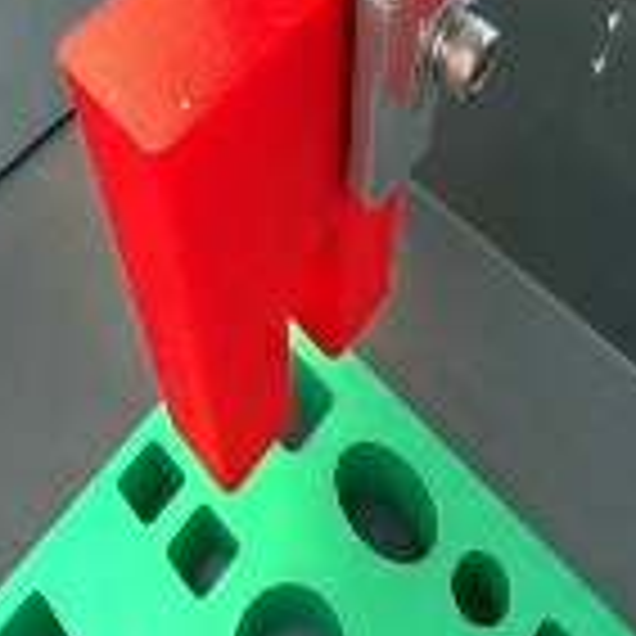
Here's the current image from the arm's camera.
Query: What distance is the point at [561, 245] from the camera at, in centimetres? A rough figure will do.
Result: 43 centimetres
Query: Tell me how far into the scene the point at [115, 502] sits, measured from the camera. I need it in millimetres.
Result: 355 millimetres
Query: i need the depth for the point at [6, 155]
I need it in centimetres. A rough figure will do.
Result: 51 centimetres
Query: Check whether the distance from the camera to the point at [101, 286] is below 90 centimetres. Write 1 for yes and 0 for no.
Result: 1
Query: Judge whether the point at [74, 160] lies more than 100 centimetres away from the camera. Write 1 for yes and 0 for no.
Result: 0
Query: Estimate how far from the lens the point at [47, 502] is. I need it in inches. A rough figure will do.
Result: 16 inches
